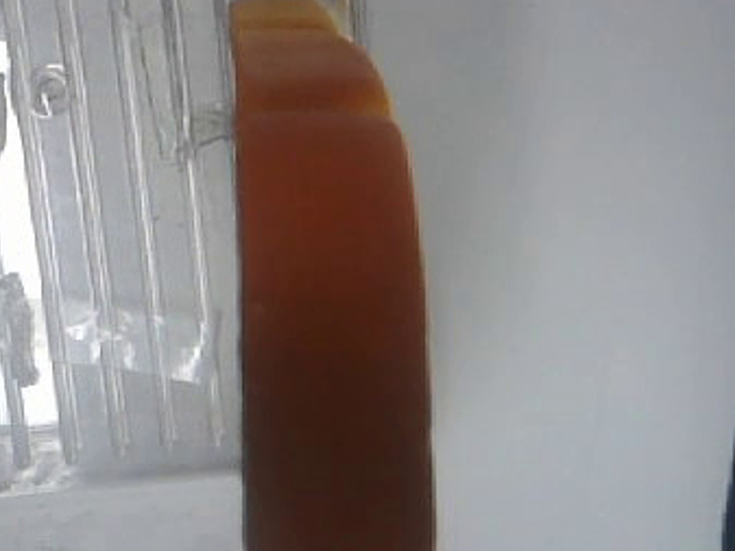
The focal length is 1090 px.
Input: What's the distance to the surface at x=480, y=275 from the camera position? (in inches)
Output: 10.0 in
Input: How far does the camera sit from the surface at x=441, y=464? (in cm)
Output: 26.7 cm
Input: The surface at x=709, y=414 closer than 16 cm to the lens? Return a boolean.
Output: False
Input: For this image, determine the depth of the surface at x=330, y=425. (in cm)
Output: 11.6 cm
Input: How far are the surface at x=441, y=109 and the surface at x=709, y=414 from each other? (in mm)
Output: 99 mm
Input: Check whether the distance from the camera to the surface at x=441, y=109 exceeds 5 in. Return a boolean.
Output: True
